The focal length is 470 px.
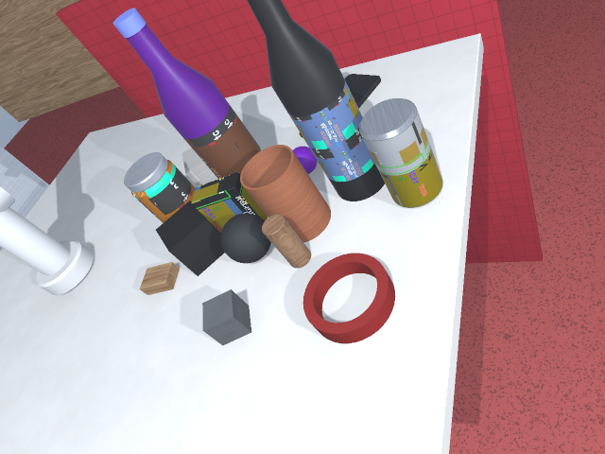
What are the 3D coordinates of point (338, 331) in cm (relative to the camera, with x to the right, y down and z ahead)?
(3.8, 10.8, 48.1)

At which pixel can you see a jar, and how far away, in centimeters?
(159, 185), 66.8 centimeters

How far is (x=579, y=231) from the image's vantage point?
4.747 feet

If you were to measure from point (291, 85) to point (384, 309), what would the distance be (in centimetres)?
25.5

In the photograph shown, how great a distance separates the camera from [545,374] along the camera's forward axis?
4.081 feet

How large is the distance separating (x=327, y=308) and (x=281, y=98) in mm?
242

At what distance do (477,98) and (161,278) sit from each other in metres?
0.524

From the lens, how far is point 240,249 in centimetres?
59.7

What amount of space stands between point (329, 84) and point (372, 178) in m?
0.145

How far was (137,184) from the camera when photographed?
0.660m

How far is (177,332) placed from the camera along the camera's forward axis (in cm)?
62.7

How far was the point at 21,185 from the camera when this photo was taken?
61.47 inches

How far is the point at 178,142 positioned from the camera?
0.966m

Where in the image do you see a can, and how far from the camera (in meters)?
(402,151), 0.498 meters

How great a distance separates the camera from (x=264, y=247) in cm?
60.8

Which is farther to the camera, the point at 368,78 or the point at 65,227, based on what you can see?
the point at 65,227

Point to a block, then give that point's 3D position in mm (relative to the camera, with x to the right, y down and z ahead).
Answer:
(226, 318), at (-87, 105, 543)

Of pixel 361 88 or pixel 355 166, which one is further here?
pixel 361 88

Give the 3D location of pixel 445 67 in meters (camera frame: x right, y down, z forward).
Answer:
(0.221, -0.246, 0.712)
